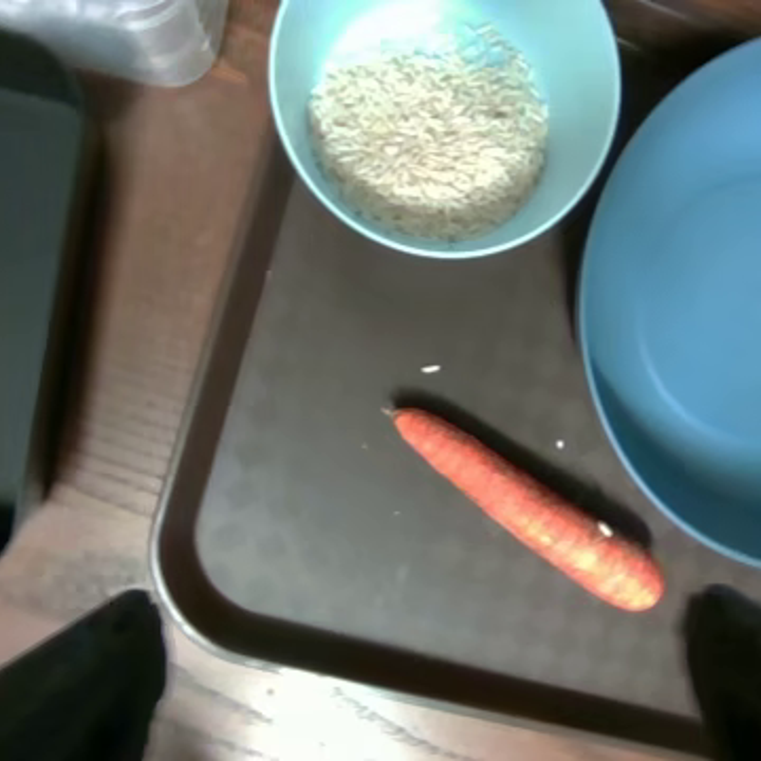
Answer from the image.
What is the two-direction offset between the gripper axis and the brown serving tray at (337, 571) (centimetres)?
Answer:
3.4 to the left; 12.4 down
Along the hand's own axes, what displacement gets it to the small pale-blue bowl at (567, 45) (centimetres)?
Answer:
5.4 to the right; 7.3 up; 20.7 forward
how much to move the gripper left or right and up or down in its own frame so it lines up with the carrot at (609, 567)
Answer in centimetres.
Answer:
7.5 to the right; 11.1 down
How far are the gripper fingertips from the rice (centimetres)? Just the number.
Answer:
21.4
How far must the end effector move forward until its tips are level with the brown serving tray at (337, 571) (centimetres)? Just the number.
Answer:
15.0
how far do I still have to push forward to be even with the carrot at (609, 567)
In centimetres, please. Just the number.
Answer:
13.9
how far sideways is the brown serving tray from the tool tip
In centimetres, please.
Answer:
3.4 to the left
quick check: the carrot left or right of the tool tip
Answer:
right
